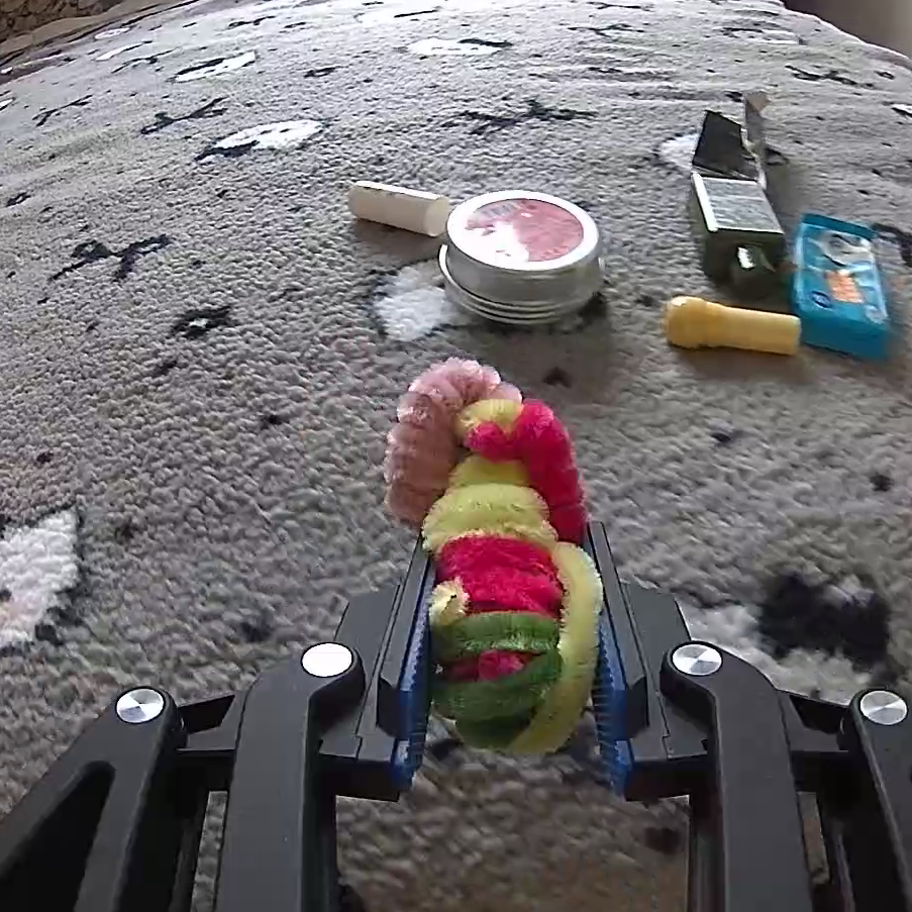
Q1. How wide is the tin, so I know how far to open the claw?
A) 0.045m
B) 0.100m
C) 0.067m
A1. C

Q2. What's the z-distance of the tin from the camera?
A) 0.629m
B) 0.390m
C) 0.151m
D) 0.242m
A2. D

